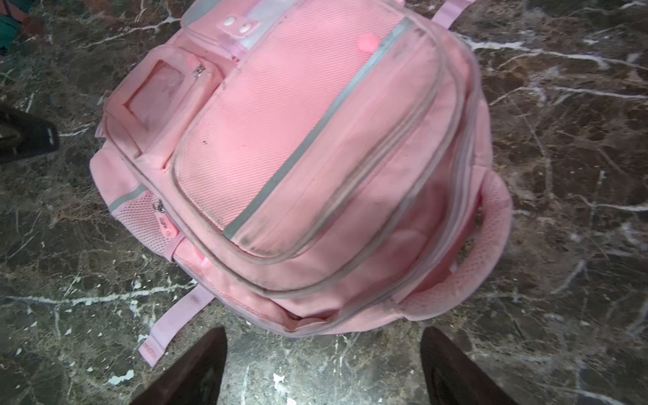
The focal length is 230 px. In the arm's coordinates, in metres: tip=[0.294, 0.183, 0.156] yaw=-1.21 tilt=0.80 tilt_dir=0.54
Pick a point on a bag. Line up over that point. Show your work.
Bag: pixel (293, 161)
Spot straight below the gripper: (338, 316)
Offset right in the image ≈ -0.026 m
Offset up in the image ≈ 0.102 m
Image right, in the arm's axes = (cos(yaw), sin(yaw)) = (cos(-1.21), sin(-1.21)) = (0.353, -0.936)
Image up, in the arm's axes = (-sin(yaw), cos(yaw)) = (0.936, 0.353)
Move = offset right * image right + offset up * image up = -0.026 * (0.353, -0.936) + 0.102 * (0.936, 0.353) = (0.086, 0.060) m
Target = tip + move = (0.294, 0.183) + (0.086, 0.060) = (0.380, 0.243) m
Distance to move = sqrt(0.086^2 + 0.060^2) = 0.105 m
Lined up already (within 0.02 m)? 0.105 >= 0.02, so no
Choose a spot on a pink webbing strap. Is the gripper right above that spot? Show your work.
Pink webbing strap: pixel (194, 301)
Spot straight below the gripper: (338, 316)
Offset right in the image ≈ -0.165 m
Offset up in the image ≈ 0.007 m
Image right, in the arm's axes = (cos(yaw), sin(yaw)) = (cos(-1.21), sin(-1.21)) = (0.353, -0.936)
Image up, in the arm's axes = (-sin(yaw), cos(yaw)) = (0.936, 0.353)
Move = offset right * image right + offset up * image up = -0.165 * (0.353, -0.936) + 0.007 * (0.936, 0.353) = (-0.052, 0.157) m
Target = tip + move = (0.294, 0.183) + (-0.052, 0.157) = (0.242, 0.340) m
Distance to move = sqrt((-0.052)^2 + 0.157^2) = 0.165 m
Lined up (within 0.02 m)? 0.165 >= 0.02, so no
